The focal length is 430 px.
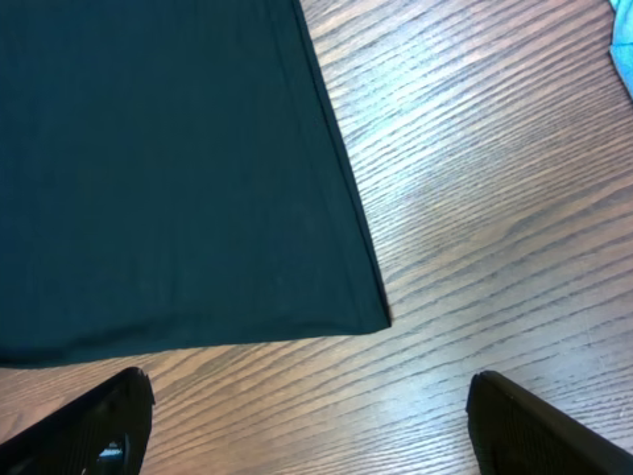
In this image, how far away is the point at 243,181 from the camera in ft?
0.99

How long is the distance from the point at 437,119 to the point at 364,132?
4.4 centimetres

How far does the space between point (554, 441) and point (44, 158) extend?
1.312ft

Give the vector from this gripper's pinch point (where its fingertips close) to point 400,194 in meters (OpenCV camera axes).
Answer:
(0.055, -0.062, 0.177)

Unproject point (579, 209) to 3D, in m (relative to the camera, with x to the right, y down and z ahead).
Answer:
(0.149, -0.016, 0.244)

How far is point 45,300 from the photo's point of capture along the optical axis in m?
0.38

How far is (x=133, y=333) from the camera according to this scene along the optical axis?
356mm

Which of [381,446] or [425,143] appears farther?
[381,446]

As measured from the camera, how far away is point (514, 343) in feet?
0.88

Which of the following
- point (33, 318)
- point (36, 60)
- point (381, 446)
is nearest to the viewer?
point (381, 446)

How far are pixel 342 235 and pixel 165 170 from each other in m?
0.14

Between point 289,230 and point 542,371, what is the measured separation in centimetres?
18.5

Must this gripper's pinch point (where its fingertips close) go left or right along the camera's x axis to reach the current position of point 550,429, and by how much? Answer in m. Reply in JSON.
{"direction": "right", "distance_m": 0.038}

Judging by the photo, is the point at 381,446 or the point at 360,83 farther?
the point at 381,446

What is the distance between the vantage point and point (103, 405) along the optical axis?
7.4 cm

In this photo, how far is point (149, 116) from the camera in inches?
12.31

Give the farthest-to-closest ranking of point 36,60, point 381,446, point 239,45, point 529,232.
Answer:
point 36,60
point 381,446
point 239,45
point 529,232

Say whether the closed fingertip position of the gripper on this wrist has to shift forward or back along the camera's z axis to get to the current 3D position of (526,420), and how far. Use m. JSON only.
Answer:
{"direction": "back", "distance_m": 0.024}

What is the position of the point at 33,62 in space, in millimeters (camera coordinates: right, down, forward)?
(-226, -140, 334)

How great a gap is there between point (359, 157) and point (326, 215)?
4.4 centimetres

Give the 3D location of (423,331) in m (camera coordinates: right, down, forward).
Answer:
(0.071, 0.062, 0.284)

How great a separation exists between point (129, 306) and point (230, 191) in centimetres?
13.8

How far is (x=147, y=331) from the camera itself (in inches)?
13.83

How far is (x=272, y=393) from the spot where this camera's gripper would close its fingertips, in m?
0.25

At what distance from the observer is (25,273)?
15.01 inches

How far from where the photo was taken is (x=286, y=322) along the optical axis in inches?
12.26

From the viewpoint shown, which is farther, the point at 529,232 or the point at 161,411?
the point at 161,411
